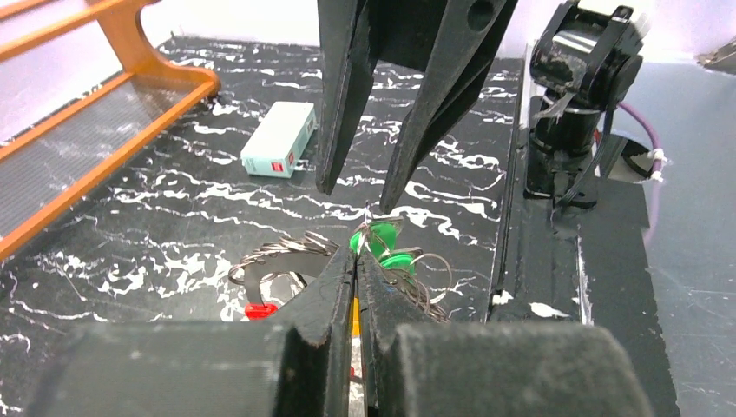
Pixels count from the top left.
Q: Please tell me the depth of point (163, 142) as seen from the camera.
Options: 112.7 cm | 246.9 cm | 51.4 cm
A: 51.4 cm
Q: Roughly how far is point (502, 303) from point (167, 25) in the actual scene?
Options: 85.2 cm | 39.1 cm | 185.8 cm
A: 85.2 cm
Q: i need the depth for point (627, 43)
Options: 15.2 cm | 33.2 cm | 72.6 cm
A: 33.2 cm
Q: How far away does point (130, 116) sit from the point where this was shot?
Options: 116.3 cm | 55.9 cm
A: 55.9 cm
